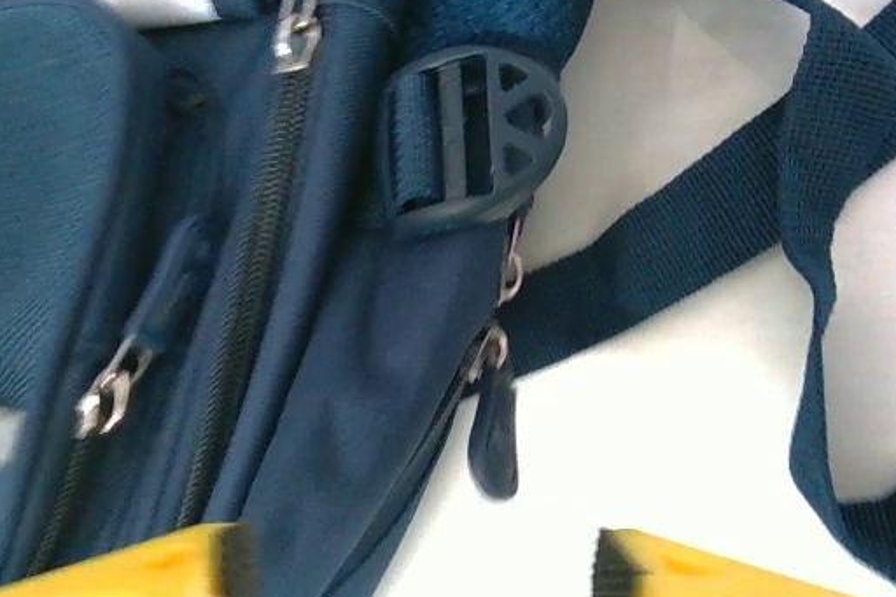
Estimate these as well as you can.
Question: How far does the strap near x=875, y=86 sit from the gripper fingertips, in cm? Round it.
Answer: approximately 11 cm

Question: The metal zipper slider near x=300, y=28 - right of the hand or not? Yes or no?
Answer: no

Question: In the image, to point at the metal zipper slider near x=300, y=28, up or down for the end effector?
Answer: up

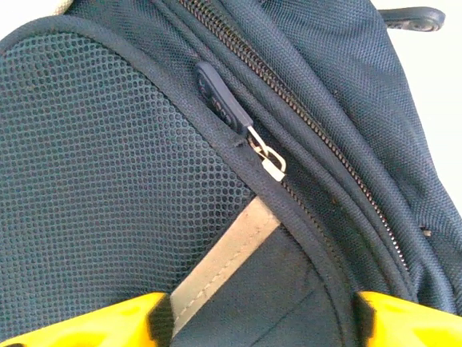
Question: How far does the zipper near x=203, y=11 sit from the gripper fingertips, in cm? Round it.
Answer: approximately 9 cm

